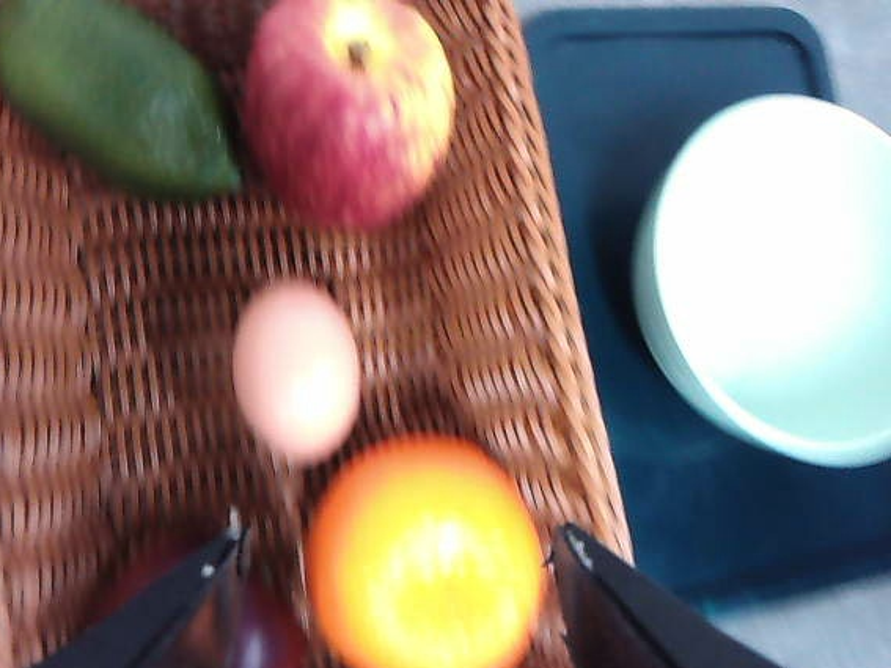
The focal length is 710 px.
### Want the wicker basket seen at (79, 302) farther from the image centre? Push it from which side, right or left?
right

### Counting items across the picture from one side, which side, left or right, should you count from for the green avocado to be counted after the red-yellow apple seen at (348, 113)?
right

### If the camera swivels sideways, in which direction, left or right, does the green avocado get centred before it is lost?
left

